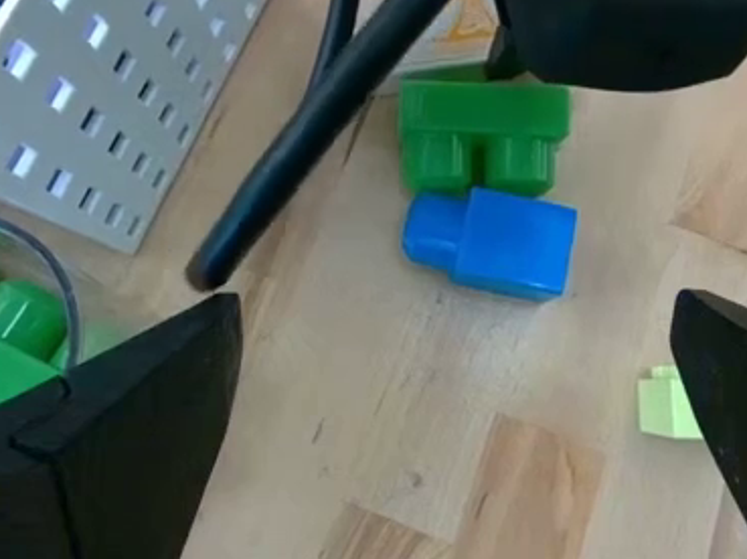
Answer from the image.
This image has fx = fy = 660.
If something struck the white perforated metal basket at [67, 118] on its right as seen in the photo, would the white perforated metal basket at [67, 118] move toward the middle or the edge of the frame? the edge
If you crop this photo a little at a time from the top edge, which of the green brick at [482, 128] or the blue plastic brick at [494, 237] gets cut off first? the green brick
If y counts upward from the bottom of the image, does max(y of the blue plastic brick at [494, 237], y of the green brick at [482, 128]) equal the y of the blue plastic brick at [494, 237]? no
